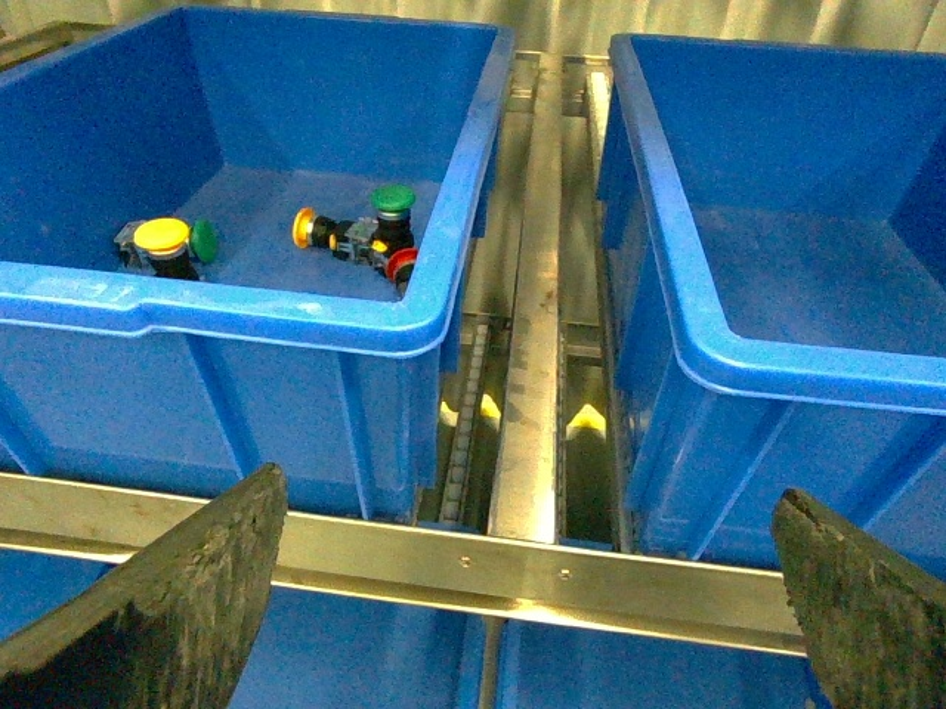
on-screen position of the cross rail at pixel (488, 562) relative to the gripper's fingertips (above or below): Below
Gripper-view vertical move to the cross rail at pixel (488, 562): Down
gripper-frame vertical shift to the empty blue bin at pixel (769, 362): 3.8 cm down
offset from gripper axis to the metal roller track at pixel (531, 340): 3.5 cm to the right and 12.8 cm down
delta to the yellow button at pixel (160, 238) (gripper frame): 25.0 cm to the left, 7.5 cm down and 36.7 cm forward
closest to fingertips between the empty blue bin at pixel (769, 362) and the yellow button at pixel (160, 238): The empty blue bin
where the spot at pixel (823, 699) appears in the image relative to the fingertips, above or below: Below
